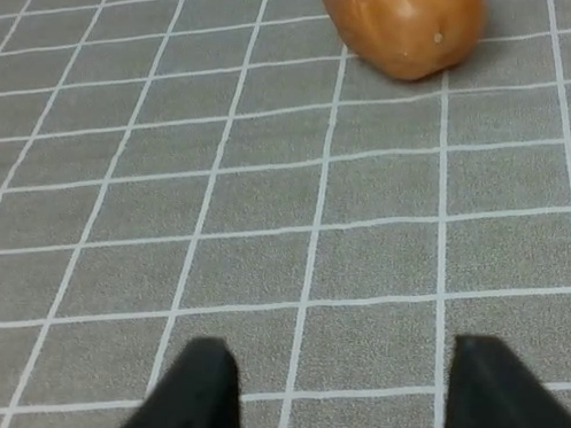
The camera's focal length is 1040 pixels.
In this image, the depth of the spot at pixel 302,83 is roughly 0.451 metres.
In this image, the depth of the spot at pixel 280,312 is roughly 0.349 metres.
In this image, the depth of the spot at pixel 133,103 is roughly 0.468 metres.
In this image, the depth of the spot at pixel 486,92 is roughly 0.416 metres.
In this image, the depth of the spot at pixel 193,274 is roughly 0.373 metres.
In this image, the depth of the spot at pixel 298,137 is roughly 0.422 metres.
